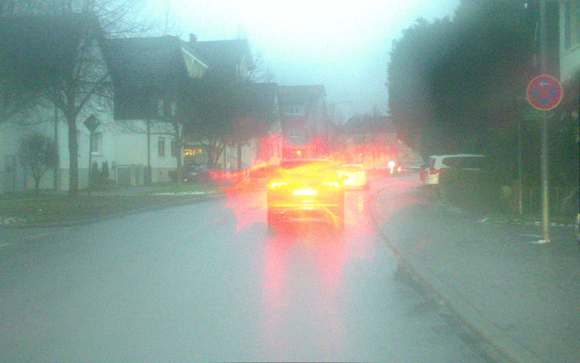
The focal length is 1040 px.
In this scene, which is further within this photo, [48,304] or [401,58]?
[401,58]

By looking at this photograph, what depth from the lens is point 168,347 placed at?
8.79 meters

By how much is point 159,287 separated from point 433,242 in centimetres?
823

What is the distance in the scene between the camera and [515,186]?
91.7ft

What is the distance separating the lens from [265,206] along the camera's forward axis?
2315 centimetres

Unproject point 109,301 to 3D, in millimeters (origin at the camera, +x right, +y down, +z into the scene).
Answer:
(-1987, 1368, 11522)

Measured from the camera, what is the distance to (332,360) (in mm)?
8227

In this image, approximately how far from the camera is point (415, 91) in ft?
135

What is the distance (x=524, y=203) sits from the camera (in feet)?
85.1

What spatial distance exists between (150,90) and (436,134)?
11525mm

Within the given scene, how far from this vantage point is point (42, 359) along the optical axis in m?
8.06

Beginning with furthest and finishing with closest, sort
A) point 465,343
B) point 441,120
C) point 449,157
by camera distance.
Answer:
point 441,120 → point 449,157 → point 465,343

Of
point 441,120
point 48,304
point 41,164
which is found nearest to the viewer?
point 48,304

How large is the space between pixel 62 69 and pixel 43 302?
1874cm

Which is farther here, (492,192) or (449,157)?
(449,157)

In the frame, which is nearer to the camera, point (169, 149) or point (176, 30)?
point (176, 30)

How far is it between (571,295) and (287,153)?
1240 cm

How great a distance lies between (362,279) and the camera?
46.7 feet

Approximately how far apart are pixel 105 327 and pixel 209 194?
4287 centimetres

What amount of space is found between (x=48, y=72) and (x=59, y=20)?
185 cm

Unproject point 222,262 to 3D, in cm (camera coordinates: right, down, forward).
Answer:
(-104, 133, 1638)

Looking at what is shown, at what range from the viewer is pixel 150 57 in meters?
38.9

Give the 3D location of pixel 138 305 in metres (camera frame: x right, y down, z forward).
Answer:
(-1.59, 1.36, 11.03)
